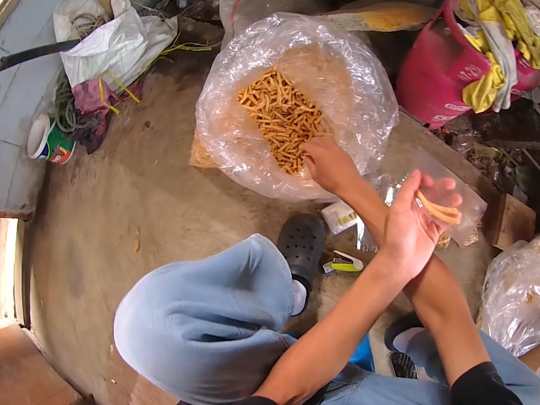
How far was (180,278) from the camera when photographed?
27.7cm

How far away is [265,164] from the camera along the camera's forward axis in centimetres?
46.0

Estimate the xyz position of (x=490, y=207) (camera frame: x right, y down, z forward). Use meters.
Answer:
(0.684, 0.012, 0.568)

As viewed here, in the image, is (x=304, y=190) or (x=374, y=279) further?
(x=304, y=190)

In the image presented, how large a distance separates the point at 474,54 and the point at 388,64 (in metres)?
0.38

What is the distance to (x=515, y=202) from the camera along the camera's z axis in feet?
1.63

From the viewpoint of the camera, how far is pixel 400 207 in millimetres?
257

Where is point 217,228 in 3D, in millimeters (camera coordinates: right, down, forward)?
(-151, 72, 710)

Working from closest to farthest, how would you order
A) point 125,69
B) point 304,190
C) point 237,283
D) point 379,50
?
point 237,283 → point 304,190 → point 379,50 → point 125,69

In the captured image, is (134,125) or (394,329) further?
(134,125)

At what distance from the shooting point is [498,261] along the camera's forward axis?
459 mm

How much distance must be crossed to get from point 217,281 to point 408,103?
680 millimetres

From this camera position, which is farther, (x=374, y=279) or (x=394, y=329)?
(x=394, y=329)

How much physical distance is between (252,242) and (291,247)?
15.4cm

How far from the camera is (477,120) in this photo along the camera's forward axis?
2.109ft

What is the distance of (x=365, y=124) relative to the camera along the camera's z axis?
0.44 meters

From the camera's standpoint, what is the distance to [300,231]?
0.61 metres

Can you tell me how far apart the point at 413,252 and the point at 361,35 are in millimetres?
601

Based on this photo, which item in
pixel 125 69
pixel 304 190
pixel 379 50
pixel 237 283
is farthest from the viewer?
pixel 125 69

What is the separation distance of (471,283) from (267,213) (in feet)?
2.25

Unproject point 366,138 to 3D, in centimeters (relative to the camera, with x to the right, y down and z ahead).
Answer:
(18.2, -12.5, 45.1)

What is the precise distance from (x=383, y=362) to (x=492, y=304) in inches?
14.55

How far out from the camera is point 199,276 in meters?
0.31
